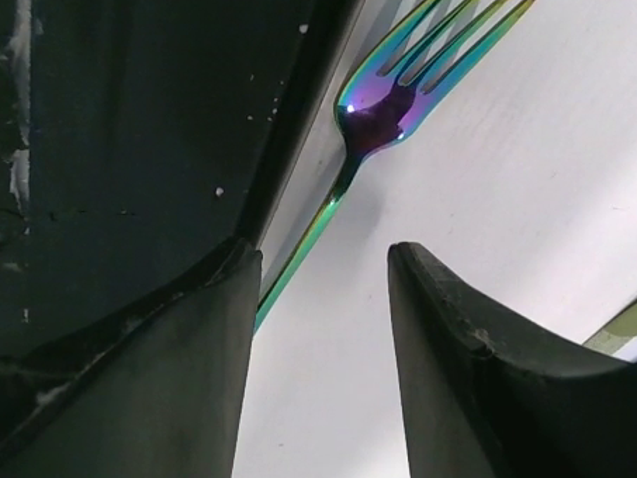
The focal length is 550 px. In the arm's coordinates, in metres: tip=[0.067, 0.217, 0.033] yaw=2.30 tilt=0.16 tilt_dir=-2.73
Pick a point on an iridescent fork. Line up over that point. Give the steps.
Iridescent fork: at (383, 103)
Spot straight below the gripper: (319, 196)
Gap right in the picture ~ 0.016 m
Gap up in the picture ~ 0.033 m
Picture right, in the arm's axes = (cos(yaw), sin(yaw)) = (cos(2.30), sin(2.30)) = (-0.666, 0.746)
Picture up, in the arm's axes = (-sin(yaw), cos(yaw)) = (-0.746, -0.666)
Move = gap right * picture right + gap up * picture up = 0.016 * (-0.666, 0.746) + 0.033 * (-0.746, -0.666) = (-0.035, -0.010) m
Target = tip + move = (0.067, 0.217) + (-0.035, -0.010) = (0.032, 0.207) m
Length of the move = sqrt((-0.035)**2 + (-0.010)**2) = 0.036 m
Lined up before moving (within 0.02 m)? 0.036 >= 0.02, so no
